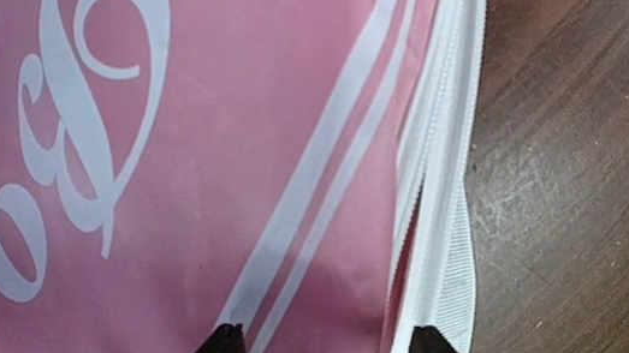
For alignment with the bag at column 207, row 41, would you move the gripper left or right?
Left.

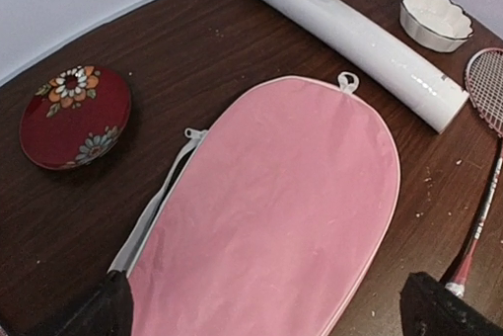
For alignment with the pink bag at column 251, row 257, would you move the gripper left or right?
Left.

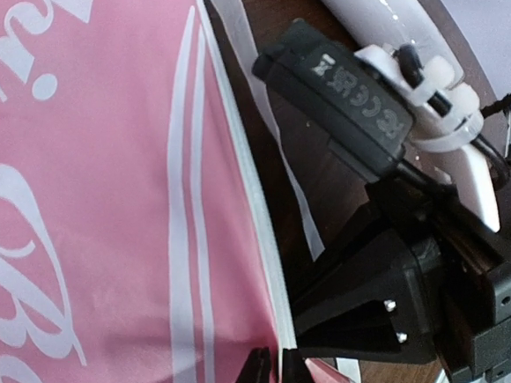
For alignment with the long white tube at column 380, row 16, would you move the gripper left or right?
Right.

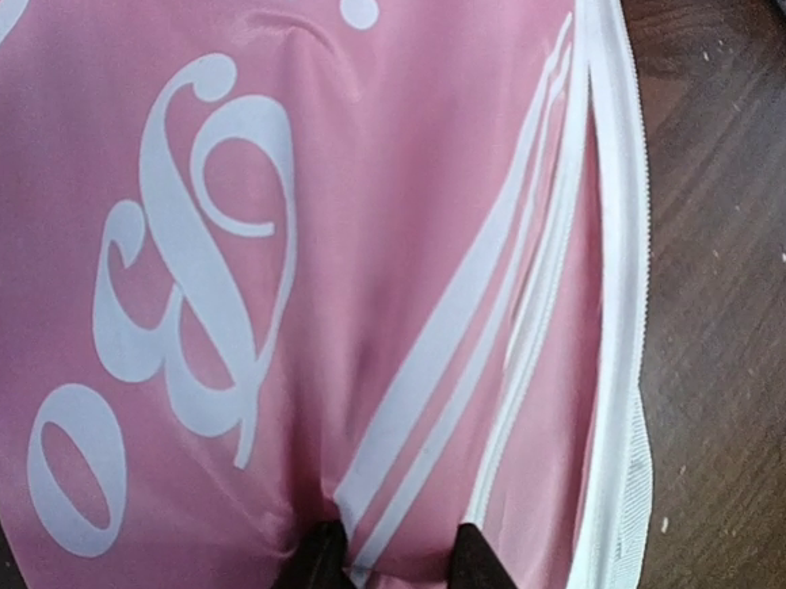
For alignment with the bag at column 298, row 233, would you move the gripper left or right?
Left.

